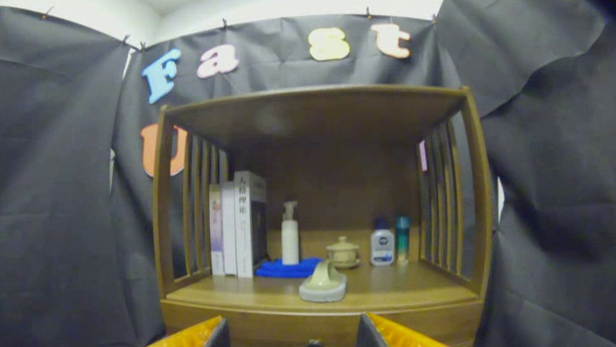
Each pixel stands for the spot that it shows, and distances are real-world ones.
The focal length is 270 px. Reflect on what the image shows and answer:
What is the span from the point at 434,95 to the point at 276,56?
1.051 meters

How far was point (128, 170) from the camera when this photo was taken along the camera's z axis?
1.010 meters

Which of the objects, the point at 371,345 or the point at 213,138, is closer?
the point at 371,345

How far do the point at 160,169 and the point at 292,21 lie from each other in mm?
1392

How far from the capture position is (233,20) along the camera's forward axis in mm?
1409

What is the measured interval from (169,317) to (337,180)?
21.92 inches

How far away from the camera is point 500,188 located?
915mm

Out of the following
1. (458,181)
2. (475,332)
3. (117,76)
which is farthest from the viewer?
(117,76)

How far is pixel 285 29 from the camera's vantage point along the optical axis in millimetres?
1316

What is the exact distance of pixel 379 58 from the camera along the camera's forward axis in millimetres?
1201

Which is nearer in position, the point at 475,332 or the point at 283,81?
the point at 475,332

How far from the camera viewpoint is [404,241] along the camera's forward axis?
0.657 meters

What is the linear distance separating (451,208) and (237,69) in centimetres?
119.7

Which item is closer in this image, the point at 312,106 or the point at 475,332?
the point at 475,332

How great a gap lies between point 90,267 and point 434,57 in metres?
1.966

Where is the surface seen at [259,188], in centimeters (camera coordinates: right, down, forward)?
(-12.2, 4.2, 67.0)

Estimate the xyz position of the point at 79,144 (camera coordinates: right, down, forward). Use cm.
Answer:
(-95.7, -19.8, 82.9)

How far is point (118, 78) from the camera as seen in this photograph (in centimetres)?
110.0

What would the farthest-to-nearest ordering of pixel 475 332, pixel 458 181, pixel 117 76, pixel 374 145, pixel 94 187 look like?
1. pixel 117 76
2. pixel 94 187
3. pixel 374 145
4. pixel 458 181
5. pixel 475 332

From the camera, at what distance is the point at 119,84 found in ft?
3.619

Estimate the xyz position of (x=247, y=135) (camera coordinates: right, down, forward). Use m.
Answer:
(-0.142, -0.109, 0.631)

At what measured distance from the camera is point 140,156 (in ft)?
3.437

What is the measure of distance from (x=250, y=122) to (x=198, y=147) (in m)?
0.140
